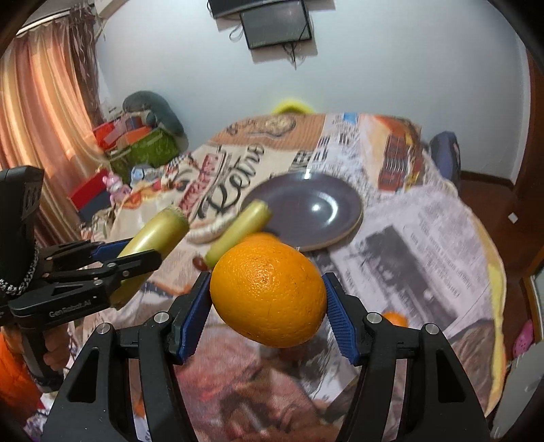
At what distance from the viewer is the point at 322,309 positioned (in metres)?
0.091

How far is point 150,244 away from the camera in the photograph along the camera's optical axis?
0.164m

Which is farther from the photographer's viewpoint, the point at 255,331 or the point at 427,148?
the point at 427,148

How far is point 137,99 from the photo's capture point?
3.973 ft

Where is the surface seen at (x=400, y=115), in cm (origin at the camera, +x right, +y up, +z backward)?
(88.5, 71.9, -103.4)

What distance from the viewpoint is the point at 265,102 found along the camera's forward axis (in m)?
1.249

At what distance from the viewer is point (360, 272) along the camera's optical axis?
0.236 m

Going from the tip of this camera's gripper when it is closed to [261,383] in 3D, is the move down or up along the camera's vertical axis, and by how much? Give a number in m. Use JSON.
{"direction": "down", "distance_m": 0.110}

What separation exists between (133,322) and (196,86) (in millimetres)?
1575

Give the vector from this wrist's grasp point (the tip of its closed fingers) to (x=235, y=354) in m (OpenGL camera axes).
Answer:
(-0.032, -0.093, -0.053)

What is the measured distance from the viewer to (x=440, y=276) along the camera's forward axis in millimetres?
193

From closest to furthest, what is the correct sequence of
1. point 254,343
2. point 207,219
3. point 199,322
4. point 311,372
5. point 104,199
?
point 199,322, point 311,372, point 254,343, point 207,219, point 104,199

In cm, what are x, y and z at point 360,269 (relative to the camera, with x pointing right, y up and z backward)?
(11.9, -5.5, -23.9)

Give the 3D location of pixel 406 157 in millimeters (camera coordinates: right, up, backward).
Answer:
(330, 160, -395)

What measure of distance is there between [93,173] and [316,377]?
1295mm

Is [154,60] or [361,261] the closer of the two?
[361,261]

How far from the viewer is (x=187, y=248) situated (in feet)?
1.069

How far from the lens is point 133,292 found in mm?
154

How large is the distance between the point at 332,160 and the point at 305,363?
1.297ft

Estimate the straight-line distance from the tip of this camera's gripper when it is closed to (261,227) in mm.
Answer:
154

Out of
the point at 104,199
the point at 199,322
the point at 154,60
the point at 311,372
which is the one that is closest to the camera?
the point at 199,322

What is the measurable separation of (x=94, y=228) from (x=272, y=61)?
52.82 inches

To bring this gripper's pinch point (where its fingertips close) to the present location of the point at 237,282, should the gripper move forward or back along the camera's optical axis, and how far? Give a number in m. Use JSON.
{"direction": "back", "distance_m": 0.040}

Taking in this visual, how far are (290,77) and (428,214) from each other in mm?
1239

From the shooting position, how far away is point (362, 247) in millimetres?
264

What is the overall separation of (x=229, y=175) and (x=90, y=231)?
2.139ft
